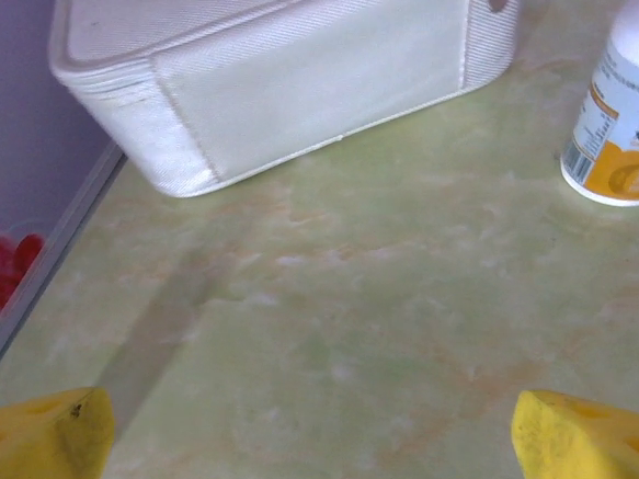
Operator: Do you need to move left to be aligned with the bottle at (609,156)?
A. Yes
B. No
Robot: B
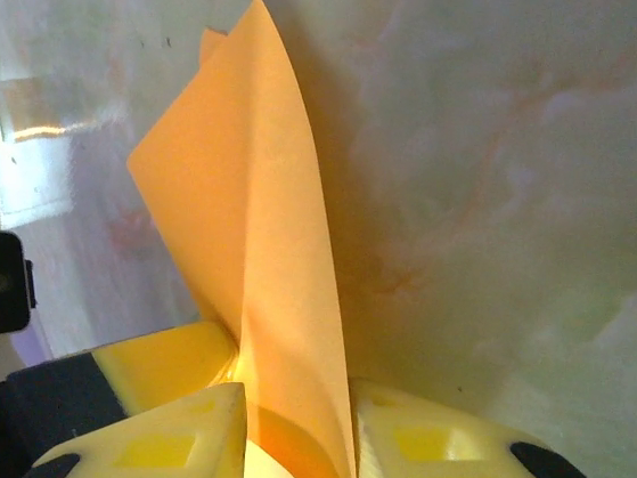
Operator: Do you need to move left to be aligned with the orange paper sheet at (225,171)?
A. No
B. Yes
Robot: B
